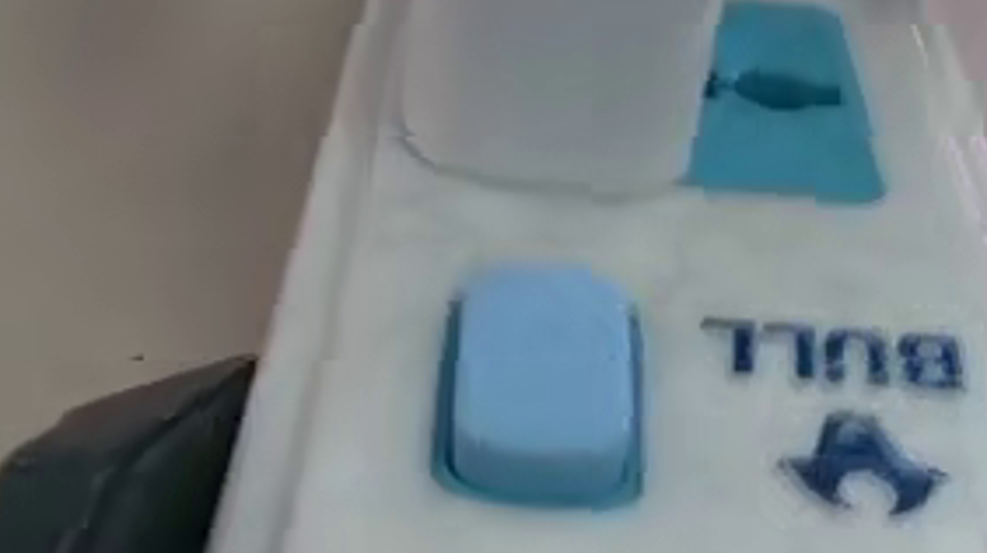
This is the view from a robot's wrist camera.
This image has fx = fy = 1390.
Operator: Tell me the width of the pale blue switch in the real world.
Robot: 1.3 centimetres
Operator: Distance of the pale blue switch from the lens?
Robot: 8.7 centimetres
